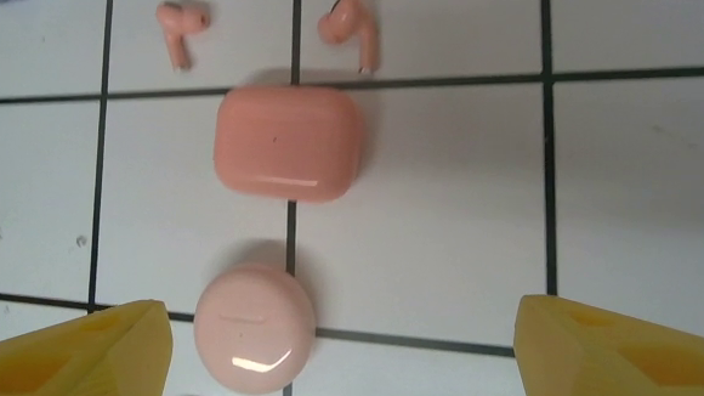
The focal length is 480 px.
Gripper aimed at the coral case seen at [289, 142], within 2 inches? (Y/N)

Y

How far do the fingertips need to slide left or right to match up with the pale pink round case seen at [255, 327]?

left: 3.1 centimetres

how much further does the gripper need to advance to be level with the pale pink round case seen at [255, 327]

about 6.3 centimetres

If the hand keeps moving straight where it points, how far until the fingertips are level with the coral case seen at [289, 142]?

about 9.5 centimetres

